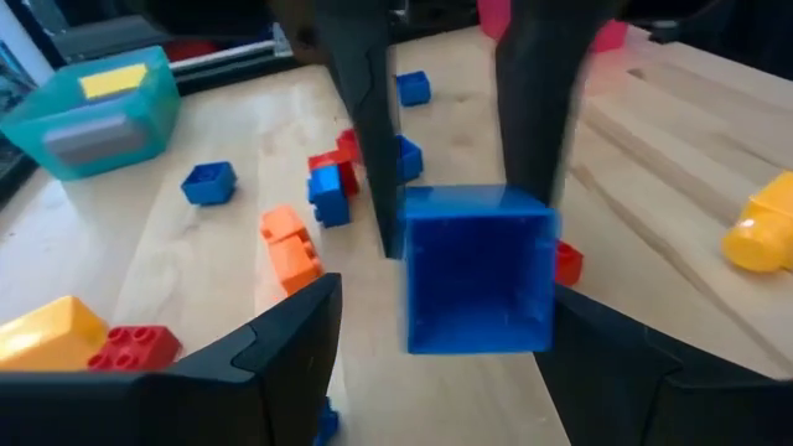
horizontal and vertical fingertip correction for the red block at (141, 347) (cm; positive means left and down)	+14.7, +7.6
axial distance tip to the small blue cube block at (207, 186) (cm)	21.5
left-right and up-down from the gripper axis to the yellow block at (51, 340) (cm; use signs: + is left and down)	+19.4, +7.2
the small blue cube block at (207, 186) left/right from fingers (cm; positive means left)	+16.5
the yellow block at (51, 340) depth along approach from the jaw tips (cm)	7.9
